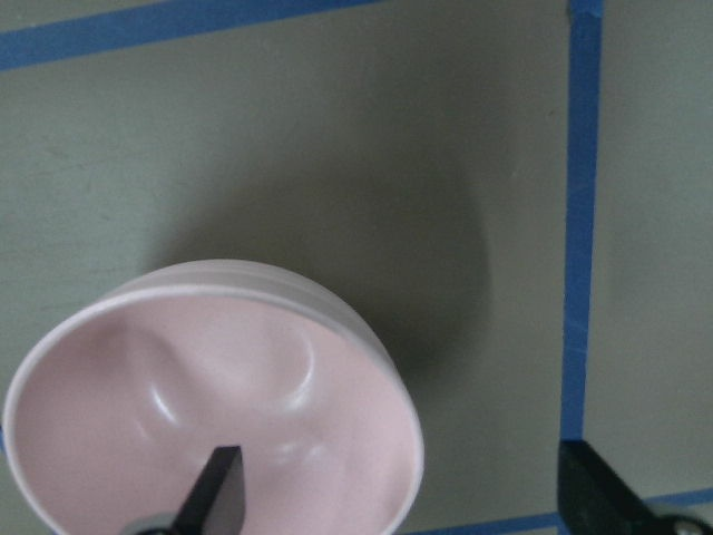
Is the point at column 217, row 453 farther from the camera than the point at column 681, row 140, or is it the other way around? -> point at column 681, row 140
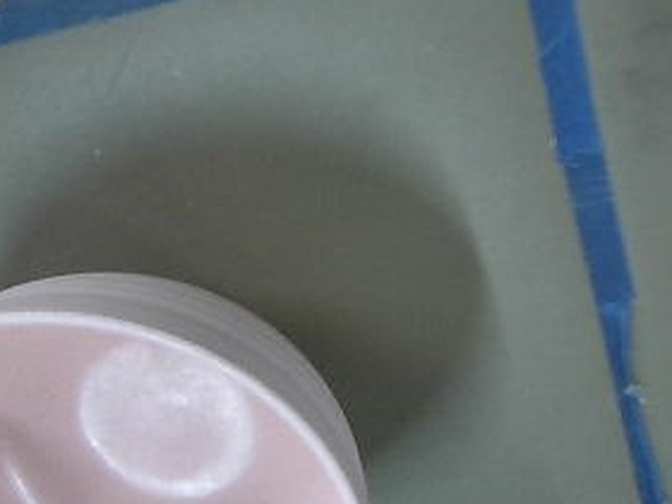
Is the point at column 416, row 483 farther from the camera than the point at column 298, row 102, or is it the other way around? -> point at column 416, row 483
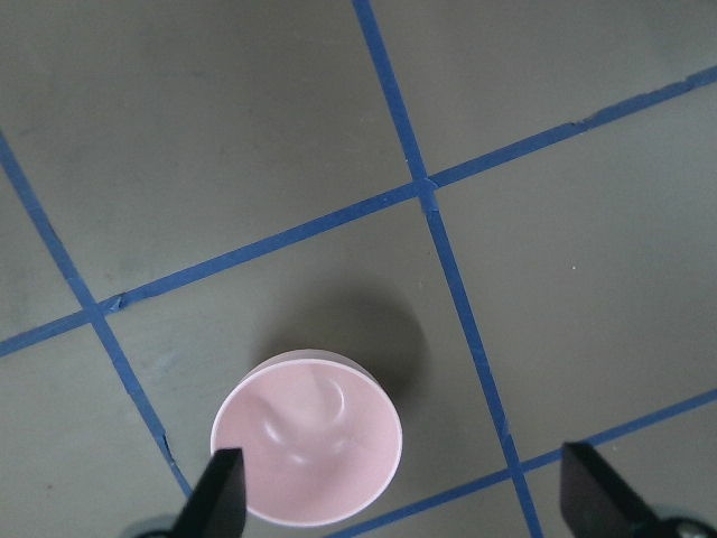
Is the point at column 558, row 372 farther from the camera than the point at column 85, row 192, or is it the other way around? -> point at column 558, row 372
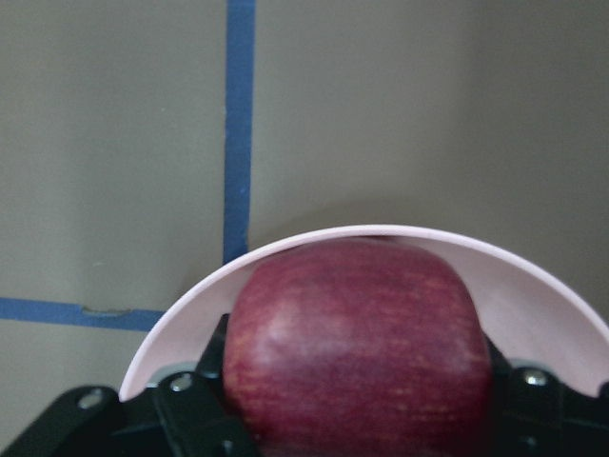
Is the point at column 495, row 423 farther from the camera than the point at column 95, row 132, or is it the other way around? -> point at column 95, row 132
